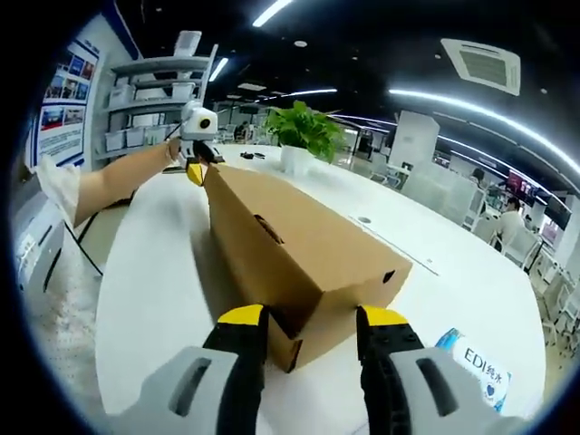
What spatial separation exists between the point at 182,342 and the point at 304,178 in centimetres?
75.4

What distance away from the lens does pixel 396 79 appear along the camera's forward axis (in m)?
2.55

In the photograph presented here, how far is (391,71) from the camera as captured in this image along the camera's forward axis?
7.693ft

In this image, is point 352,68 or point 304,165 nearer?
point 304,165

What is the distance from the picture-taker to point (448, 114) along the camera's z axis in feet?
10.05

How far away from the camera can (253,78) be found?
12.858ft

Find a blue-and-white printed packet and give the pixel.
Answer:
(476, 362)

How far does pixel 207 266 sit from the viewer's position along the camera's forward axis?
0.800ft

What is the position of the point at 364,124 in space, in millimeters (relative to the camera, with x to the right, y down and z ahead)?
(1717, -2808, 4849)

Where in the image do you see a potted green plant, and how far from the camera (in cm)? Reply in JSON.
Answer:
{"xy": [304, 136], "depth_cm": 70.1}

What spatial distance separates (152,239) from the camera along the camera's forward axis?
25.6 cm

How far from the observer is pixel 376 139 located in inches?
192.09

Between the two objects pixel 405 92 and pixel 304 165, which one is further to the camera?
pixel 405 92

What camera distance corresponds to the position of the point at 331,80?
353.0 cm

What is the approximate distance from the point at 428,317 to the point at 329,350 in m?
0.17

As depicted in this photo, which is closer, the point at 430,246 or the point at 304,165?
the point at 430,246

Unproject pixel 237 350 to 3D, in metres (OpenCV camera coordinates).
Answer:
(-0.028, 0.053, 0.062)

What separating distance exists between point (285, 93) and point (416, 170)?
5351 millimetres

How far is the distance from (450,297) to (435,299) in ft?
0.15
